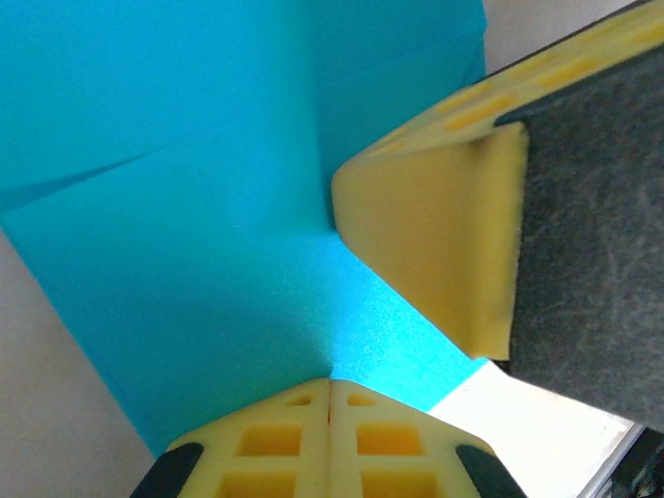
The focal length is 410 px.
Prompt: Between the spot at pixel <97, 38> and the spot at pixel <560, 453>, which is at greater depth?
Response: The spot at pixel <560, 453> is more distant.

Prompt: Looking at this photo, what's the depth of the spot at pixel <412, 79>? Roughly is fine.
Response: The depth is 8 cm.

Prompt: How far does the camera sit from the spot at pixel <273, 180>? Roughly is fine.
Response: The spot at pixel <273, 180> sits about 7 cm away.

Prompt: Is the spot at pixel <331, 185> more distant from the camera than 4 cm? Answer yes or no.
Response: Yes.

